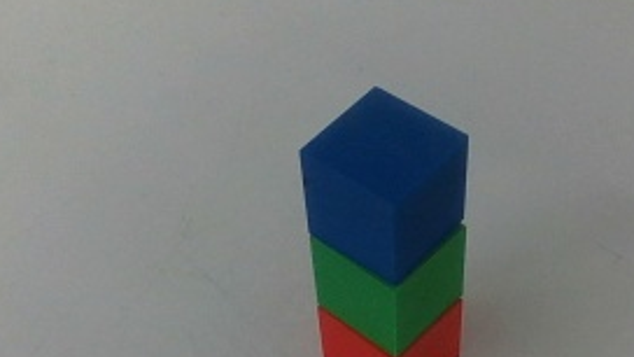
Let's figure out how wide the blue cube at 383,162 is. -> Just about 2.7 in.
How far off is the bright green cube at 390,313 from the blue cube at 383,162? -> My estimate is 2.8 in.
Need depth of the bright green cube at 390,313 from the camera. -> Around 17.9 in.
